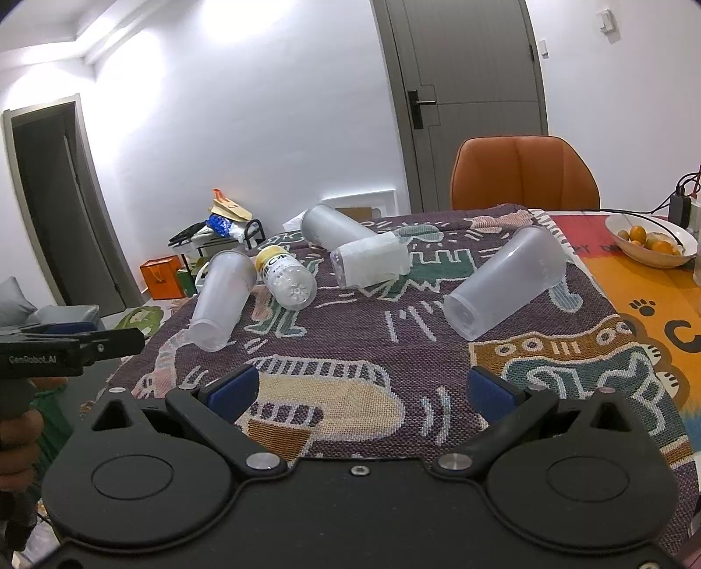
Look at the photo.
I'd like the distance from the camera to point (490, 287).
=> 32.2 centimeters.
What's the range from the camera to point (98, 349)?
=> 15.2 centimeters.
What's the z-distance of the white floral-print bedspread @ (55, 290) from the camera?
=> Not in frame.
